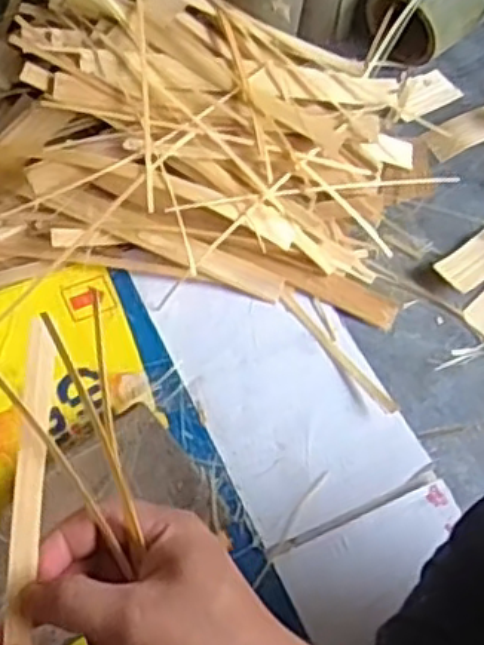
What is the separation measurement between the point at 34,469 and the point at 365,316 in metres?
0.362

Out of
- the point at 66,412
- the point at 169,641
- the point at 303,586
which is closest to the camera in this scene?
the point at 169,641

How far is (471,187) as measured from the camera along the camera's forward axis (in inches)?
30.99

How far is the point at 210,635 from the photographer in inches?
14.74

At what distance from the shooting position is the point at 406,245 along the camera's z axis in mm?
750

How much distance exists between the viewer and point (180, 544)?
403 mm

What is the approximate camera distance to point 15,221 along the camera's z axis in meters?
0.701

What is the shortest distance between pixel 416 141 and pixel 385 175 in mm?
51

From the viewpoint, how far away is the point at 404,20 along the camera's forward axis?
76.6 cm

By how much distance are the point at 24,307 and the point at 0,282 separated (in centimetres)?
3.2

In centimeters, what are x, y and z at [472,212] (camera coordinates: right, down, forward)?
(20.4, -9.7, 76.9)

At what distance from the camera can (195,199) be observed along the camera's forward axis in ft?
2.236

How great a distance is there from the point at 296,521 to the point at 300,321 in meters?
0.166

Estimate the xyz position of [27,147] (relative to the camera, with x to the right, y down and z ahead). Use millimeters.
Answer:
(-175, -143, 699)

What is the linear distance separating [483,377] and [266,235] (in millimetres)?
206

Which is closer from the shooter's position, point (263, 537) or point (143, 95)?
point (263, 537)

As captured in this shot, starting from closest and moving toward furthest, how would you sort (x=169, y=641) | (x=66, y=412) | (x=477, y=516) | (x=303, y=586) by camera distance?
1. (x=169, y=641)
2. (x=477, y=516)
3. (x=303, y=586)
4. (x=66, y=412)

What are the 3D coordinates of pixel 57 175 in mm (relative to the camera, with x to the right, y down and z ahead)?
(-145, -115, 672)

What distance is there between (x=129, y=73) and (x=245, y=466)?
1.075 ft

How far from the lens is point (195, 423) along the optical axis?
2.110ft

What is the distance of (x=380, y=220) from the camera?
73.1cm

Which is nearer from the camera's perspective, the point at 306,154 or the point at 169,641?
the point at 169,641

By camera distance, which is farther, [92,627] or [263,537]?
[263,537]
